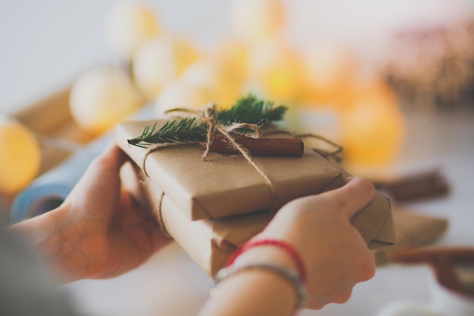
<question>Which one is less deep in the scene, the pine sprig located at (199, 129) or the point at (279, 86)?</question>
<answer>the pine sprig located at (199, 129)</answer>
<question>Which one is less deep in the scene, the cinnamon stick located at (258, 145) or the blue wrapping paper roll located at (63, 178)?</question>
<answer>the cinnamon stick</answer>
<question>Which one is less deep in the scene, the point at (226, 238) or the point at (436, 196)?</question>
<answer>the point at (226, 238)</answer>
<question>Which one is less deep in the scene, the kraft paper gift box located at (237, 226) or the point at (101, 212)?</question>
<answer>the kraft paper gift box located at (237, 226)</answer>
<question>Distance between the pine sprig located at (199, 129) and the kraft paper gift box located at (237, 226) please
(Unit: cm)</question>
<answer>10.1 centimetres</answer>
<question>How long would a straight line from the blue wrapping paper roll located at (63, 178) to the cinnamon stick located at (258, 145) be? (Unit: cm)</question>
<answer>30.9 centimetres</answer>
